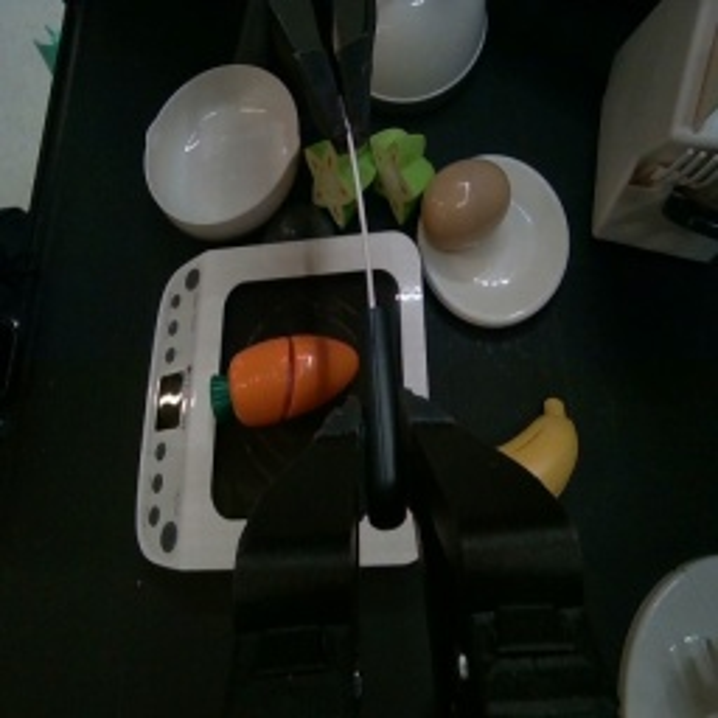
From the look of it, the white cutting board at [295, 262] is 29.6 cm from the camera.
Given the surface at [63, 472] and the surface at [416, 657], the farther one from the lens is the surface at [63, 472].
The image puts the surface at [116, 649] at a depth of 26.8 cm.
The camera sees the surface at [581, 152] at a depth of 34.1 cm.
